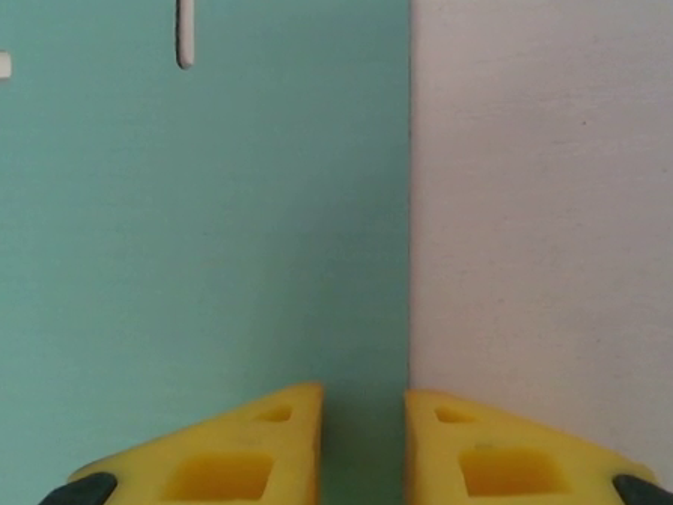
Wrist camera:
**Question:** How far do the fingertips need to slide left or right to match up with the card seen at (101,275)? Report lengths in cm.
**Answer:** left by 4.0

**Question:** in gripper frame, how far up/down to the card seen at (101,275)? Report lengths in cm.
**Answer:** up by 2.1

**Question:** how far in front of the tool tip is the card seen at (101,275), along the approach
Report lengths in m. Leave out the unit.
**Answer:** 0.006

